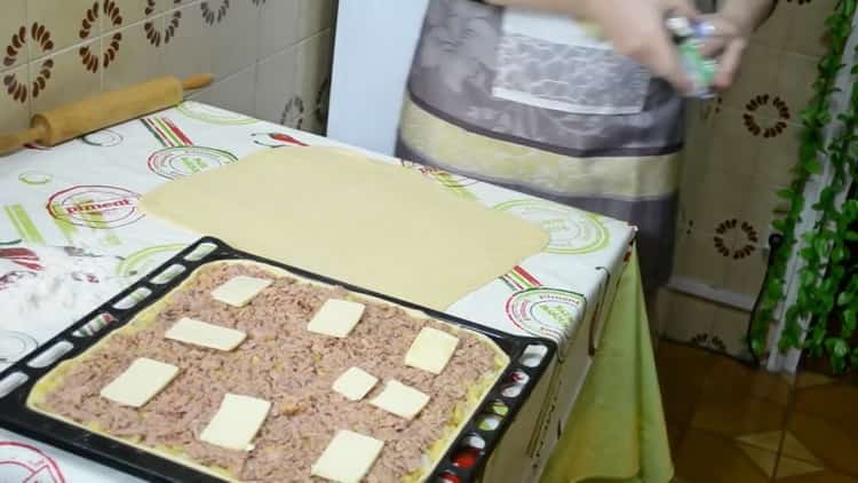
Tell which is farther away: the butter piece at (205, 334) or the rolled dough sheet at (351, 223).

rolled dough sheet

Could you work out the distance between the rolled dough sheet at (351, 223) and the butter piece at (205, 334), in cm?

27.4

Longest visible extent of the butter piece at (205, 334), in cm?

6.4

